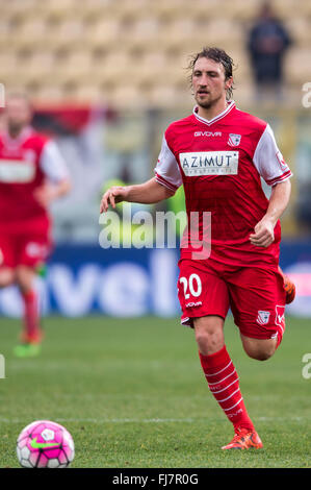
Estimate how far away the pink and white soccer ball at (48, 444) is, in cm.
925.8
